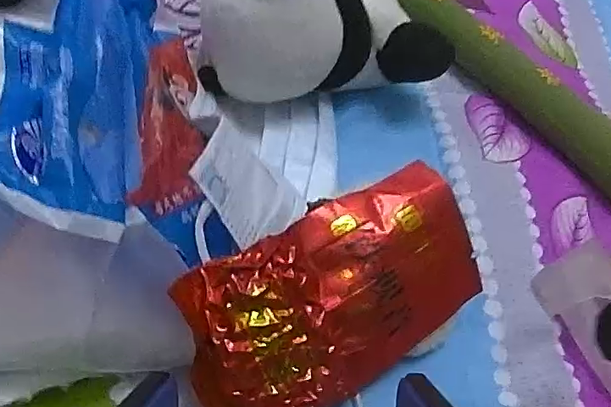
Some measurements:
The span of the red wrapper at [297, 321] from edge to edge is 54mm.
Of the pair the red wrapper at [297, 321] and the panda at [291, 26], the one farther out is the panda.
